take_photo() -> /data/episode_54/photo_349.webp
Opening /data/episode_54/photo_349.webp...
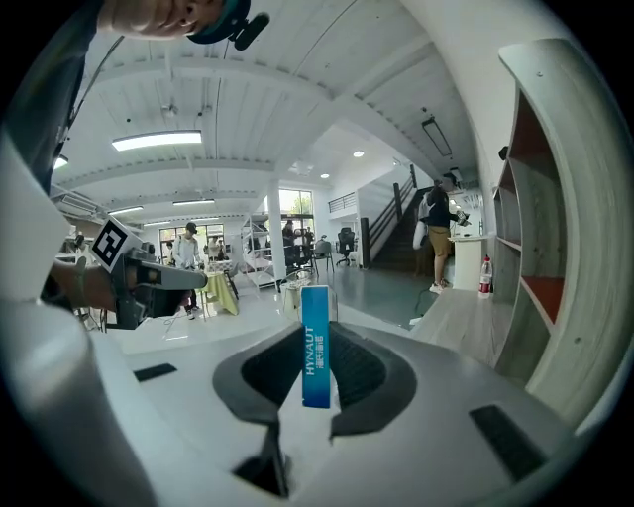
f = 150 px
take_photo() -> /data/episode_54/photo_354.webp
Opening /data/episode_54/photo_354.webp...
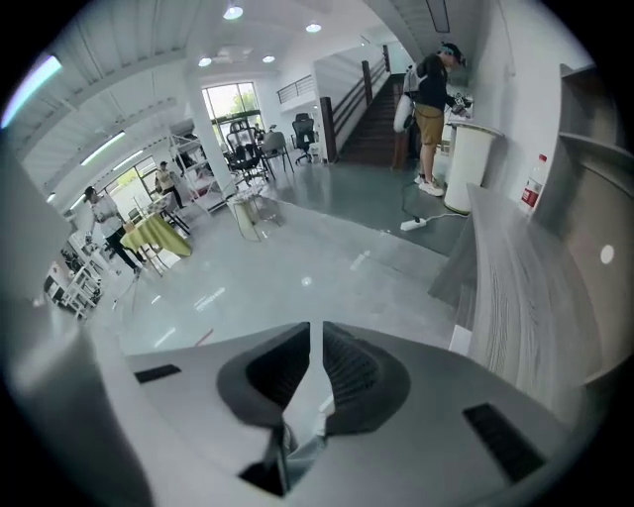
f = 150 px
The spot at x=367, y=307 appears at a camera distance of eighty-seven centimetres.
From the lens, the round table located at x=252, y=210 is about one hundred eighty-three centimetres away.
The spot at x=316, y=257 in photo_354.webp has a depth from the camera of one hundred twenty-eight centimetres.
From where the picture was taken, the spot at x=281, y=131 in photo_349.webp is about one hundred ninety-one centimetres away.
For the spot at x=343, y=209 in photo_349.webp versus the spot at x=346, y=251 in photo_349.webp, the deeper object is the spot at x=343, y=209 in photo_349.webp.
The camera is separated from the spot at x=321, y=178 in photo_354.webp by two hundred three centimetres.
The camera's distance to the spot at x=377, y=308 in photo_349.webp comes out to one hundred fifty-four centimetres.
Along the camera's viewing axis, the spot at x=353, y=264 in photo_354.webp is one hundred fifteen centimetres out.
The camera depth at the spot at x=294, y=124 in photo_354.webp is two hundred sixty-seven centimetres.
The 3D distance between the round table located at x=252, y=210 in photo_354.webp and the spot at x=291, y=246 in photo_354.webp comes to eighty-six centimetres.
